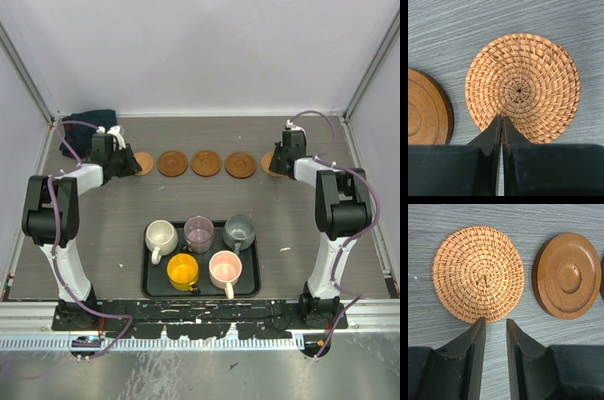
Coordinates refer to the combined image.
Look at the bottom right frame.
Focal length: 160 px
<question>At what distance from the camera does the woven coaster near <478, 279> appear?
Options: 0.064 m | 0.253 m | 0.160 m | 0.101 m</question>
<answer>0.160 m</answer>
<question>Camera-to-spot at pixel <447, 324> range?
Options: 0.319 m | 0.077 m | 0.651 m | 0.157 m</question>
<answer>0.157 m</answer>
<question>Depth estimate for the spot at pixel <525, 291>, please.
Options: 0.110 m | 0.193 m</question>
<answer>0.193 m</answer>
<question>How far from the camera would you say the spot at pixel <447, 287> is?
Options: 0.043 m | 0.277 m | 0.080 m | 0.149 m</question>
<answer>0.149 m</answer>
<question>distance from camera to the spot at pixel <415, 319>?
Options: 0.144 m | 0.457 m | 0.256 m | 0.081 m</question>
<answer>0.144 m</answer>
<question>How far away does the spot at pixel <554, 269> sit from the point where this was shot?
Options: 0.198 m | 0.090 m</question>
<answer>0.198 m</answer>
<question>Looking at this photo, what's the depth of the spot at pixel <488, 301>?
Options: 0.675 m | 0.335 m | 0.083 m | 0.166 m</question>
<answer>0.166 m</answer>
